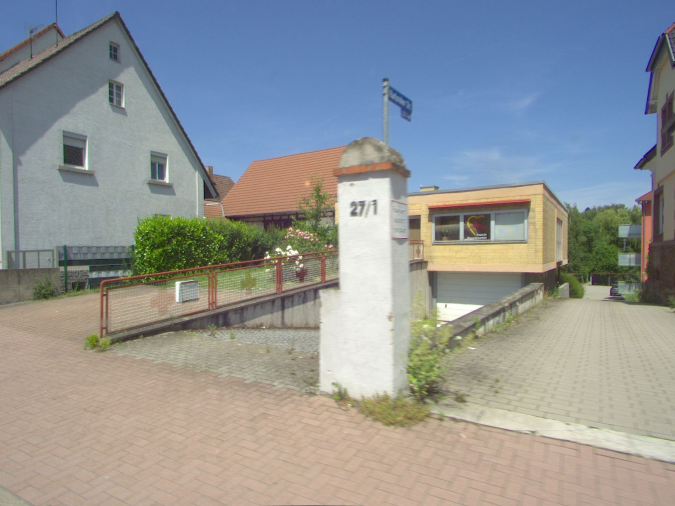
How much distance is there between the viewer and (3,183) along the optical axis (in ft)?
45.4

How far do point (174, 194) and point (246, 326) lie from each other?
1340 centimetres

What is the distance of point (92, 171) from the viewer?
1642 centimetres

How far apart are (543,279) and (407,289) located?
17.2 metres

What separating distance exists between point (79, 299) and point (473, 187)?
14782 millimetres

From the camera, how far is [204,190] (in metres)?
21.6

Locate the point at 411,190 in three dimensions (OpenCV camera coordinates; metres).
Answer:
(0.75, -0.62, 4.34)

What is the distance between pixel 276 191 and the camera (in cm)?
3165

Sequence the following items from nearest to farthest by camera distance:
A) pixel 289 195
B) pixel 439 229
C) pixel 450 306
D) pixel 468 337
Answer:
pixel 468 337 < pixel 450 306 < pixel 439 229 < pixel 289 195

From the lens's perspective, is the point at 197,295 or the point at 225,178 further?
the point at 225,178

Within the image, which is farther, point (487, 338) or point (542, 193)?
point (542, 193)

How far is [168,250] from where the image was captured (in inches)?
543

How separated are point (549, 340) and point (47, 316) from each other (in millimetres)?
10335

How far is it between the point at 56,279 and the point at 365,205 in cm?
1202

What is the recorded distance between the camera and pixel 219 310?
8.28 metres

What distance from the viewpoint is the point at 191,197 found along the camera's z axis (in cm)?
2084

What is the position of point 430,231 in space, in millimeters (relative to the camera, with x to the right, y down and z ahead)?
(4073, -901, 18528)

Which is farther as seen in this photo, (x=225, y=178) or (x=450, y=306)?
(x=225, y=178)

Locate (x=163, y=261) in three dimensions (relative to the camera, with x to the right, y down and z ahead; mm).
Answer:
(-5925, 280, 13739)

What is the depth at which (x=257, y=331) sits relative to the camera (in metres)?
7.95

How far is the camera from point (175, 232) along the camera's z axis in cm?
1409

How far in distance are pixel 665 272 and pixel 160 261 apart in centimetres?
2005

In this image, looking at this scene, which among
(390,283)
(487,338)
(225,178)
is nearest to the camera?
(390,283)
